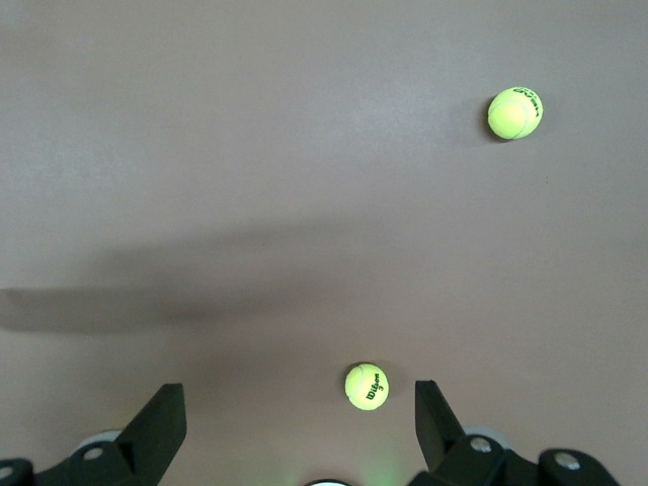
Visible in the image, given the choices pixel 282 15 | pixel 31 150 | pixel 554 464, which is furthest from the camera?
pixel 31 150

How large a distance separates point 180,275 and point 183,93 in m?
0.278

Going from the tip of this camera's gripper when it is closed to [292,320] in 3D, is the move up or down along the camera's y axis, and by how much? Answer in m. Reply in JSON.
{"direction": "down", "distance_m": 0.063}

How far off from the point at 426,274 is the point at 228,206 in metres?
0.325

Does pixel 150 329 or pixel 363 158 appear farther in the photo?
pixel 150 329

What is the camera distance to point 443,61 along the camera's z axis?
0.545 metres

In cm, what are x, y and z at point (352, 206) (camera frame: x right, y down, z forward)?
(4.0, -5.8, 59.3)

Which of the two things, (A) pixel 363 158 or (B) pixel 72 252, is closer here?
(A) pixel 363 158

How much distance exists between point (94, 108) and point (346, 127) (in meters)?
0.374

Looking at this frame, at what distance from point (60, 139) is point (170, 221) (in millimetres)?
203

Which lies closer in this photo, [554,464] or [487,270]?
[554,464]

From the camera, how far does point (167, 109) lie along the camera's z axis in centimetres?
57.2

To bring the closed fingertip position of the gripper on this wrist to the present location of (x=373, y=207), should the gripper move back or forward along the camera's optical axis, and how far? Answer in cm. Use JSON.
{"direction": "forward", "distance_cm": 42.9}

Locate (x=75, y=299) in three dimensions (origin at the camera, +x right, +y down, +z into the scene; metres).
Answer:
(-0.414, 0.090, 0.641)

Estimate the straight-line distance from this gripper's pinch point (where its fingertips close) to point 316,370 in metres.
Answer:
0.512

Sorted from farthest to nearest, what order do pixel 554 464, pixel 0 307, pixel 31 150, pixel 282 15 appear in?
pixel 0 307
pixel 31 150
pixel 282 15
pixel 554 464

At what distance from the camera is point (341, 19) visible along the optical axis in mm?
539

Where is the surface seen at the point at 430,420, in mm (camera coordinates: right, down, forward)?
(35, 59, 130)

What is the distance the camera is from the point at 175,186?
596 millimetres

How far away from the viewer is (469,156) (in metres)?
0.571

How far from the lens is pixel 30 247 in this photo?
0.624 m

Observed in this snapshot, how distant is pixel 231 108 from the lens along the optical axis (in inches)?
22.41

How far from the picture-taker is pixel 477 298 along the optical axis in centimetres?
61.6

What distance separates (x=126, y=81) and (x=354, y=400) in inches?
23.01

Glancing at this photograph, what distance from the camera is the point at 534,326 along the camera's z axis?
623 mm

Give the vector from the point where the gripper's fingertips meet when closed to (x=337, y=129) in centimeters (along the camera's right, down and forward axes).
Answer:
(2.7, -22.8, 40.6)

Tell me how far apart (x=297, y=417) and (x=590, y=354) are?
49.6cm
